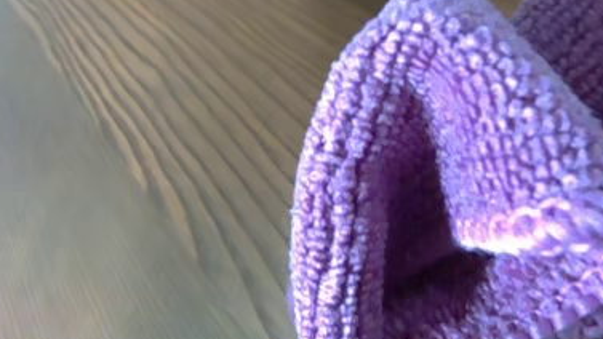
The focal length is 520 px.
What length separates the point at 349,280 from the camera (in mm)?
72

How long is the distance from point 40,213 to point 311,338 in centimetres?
34.7

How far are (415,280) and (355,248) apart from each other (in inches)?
0.63

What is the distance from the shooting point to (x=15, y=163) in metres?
0.41

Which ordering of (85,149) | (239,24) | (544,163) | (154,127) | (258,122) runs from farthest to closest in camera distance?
1. (85,149)
2. (154,127)
3. (239,24)
4. (258,122)
5. (544,163)

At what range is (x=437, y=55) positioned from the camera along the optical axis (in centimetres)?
6.8

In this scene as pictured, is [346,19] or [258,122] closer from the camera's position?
[346,19]

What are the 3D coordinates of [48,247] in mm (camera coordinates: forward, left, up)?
(354, 162, -50)

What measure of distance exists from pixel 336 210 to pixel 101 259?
0.27m

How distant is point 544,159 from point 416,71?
2.0 cm

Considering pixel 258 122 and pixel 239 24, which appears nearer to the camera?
pixel 258 122

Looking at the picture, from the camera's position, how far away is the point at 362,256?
7.3 centimetres

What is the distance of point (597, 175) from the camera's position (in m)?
0.06

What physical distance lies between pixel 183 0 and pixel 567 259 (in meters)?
0.29

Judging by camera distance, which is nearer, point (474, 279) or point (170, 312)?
point (474, 279)

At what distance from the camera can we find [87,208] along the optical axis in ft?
1.09

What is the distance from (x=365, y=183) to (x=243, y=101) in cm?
19.2

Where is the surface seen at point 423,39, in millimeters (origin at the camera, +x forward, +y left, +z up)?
(68, -16, 18)

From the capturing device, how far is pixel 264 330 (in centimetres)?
22.0

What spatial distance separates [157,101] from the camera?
0.31 m

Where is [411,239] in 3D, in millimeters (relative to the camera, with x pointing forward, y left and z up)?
(82, -18, -11)

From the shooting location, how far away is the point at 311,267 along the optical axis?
0.07 metres

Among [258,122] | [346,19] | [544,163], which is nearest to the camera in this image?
[544,163]
